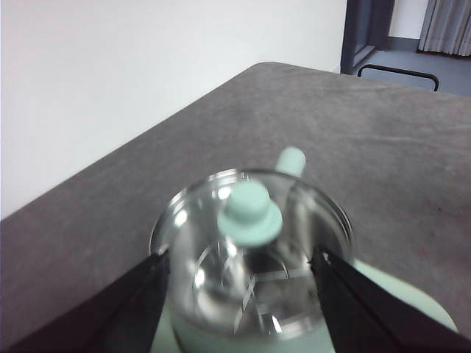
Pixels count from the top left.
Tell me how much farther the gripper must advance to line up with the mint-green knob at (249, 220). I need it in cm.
10.9 cm.

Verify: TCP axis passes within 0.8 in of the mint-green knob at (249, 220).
No.

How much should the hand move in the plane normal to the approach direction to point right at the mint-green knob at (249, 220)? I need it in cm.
Right by 0.5 cm, down by 4.2 cm.

